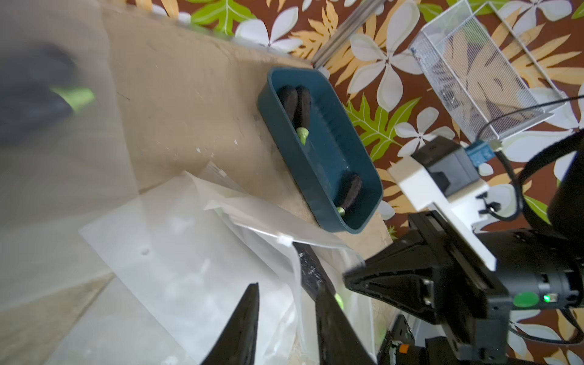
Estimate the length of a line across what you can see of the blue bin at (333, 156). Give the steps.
Real size ≈ 35.1 cm
Opposite edges: (279, 67), (363, 228)
Size in the image = √((363 − 279)² + (228 − 67)²) = 182 px
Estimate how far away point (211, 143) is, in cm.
33.7
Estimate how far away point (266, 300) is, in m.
0.307
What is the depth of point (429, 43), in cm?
42.3
